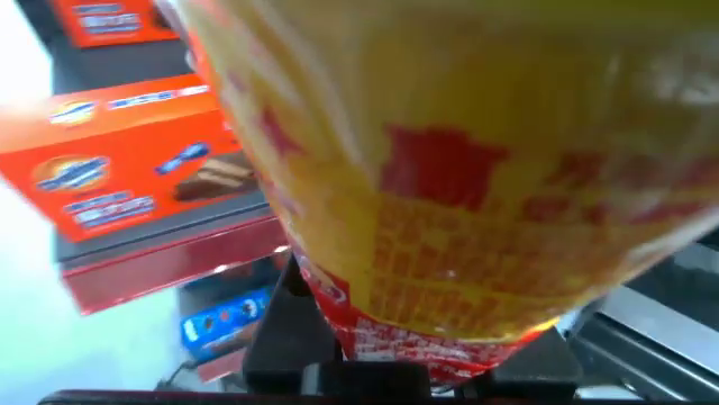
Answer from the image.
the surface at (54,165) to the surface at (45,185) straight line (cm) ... 1.6
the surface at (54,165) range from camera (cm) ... 21.4
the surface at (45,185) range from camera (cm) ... 22.0
